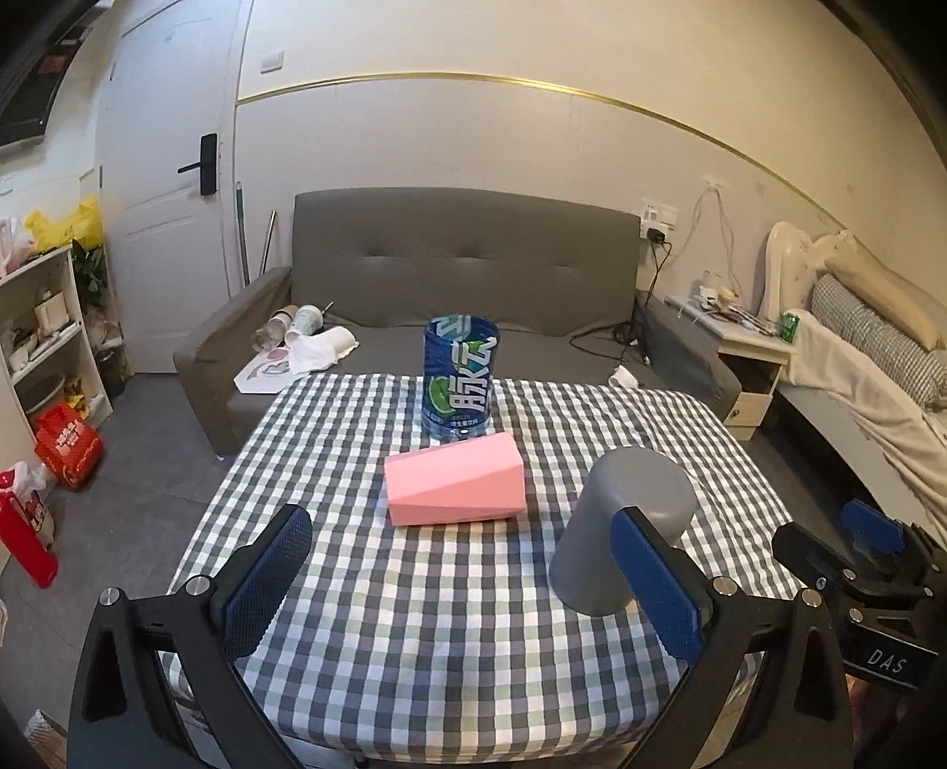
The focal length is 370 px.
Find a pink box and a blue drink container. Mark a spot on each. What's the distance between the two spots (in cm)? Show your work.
Pink box: pixel (474, 479), depth ≈ 24.6 cm
Blue drink container: pixel (458, 343), depth ≈ 29.6 cm
Offset across the image ≈ 10.2 cm
Depth offset = 29.6 − 24.6 = 5.0 cm
Distance = √(offset across the image² + depth offset²) = √(10.2² + 5.0²) = 11.4 cm
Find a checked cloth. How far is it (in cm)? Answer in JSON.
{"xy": [432, 645], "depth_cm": 18.8}
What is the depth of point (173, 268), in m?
1.116
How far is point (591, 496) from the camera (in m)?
0.183
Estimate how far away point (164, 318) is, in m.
1.232
